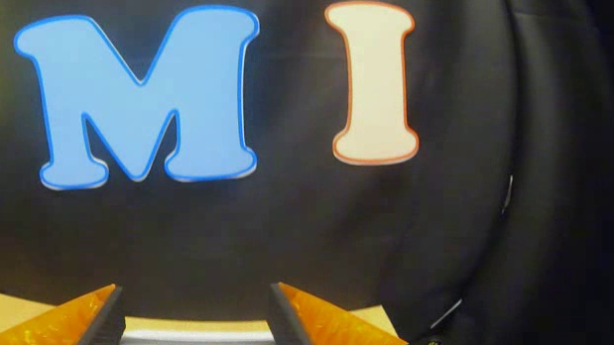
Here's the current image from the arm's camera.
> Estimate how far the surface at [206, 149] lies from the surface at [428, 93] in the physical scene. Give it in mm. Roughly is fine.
403
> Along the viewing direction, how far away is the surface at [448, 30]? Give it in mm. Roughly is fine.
512
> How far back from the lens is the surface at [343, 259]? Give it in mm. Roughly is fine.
595
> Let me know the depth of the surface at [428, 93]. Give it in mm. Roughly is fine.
534
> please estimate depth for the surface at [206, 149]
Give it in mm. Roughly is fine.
441
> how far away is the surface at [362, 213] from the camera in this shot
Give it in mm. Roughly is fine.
569
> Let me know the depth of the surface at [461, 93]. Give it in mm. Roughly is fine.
555
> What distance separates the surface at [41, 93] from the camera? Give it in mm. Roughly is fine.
323
